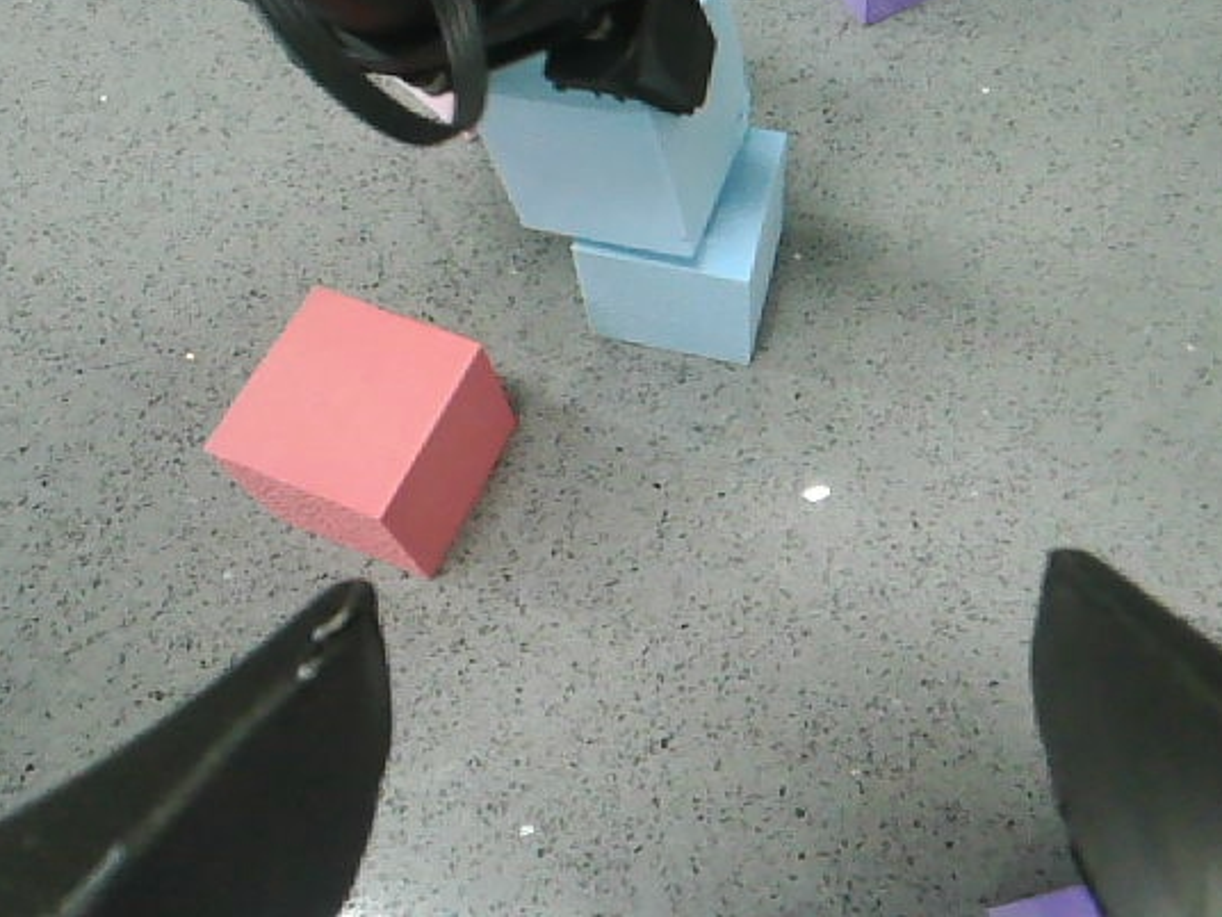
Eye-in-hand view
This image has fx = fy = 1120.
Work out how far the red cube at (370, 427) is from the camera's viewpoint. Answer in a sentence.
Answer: The z-distance from the camera to the red cube at (370, 427) is 0.333 m.
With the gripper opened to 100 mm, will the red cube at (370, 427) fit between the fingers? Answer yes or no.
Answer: yes
